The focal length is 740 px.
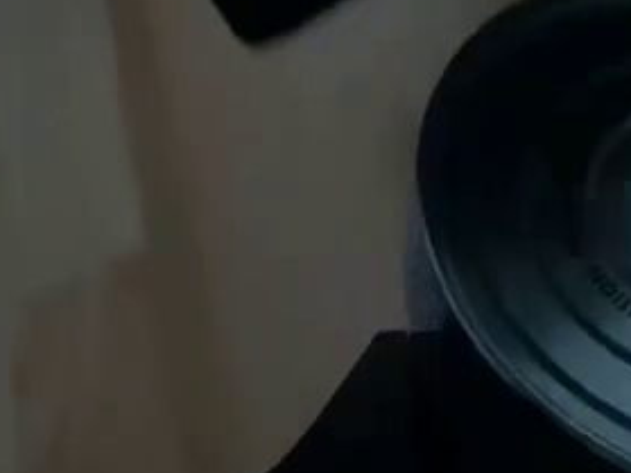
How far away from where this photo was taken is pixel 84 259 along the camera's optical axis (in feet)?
0.637

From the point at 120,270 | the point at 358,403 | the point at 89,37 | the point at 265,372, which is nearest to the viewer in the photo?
the point at 358,403

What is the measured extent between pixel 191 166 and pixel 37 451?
81 mm

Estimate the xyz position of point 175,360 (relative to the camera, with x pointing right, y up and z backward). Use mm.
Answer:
(-34, -30, -178)

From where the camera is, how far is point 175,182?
190mm

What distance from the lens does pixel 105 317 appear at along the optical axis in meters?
0.188

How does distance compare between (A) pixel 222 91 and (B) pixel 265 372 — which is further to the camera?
(A) pixel 222 91

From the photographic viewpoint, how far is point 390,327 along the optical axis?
16.1 centimetres

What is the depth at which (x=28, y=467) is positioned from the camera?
0.185m

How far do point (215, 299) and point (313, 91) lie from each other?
5.6 centimetres

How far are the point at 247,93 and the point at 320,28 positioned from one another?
0.082ft

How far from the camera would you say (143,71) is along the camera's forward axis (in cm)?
20.3

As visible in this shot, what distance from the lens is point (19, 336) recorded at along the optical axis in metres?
0.195

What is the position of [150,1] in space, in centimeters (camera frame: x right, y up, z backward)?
(-4.7, 6.7, -20.9)

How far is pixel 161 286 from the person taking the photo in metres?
0.184

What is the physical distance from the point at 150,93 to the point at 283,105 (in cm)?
4.1

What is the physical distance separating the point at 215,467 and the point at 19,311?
7.1 centimetres

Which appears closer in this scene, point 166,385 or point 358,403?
point 358,403

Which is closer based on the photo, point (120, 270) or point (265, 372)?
point (265, 372)

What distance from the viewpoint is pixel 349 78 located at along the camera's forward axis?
0.590 ft

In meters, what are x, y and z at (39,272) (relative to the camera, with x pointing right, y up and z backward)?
(-0.074, -0.010, -0.198)

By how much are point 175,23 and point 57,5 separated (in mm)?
44

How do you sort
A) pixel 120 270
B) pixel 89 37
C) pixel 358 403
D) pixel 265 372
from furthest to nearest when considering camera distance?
pixel 89 37 > pixel 120 270 > pixel 265 372 > pixel 358 403
